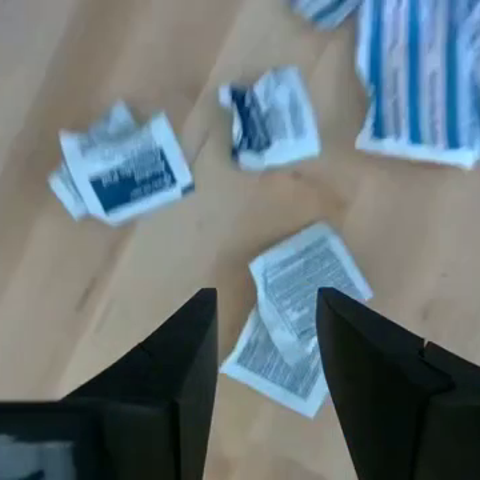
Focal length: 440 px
The white printed packet at (274, 127) measures 40 millimeters across.
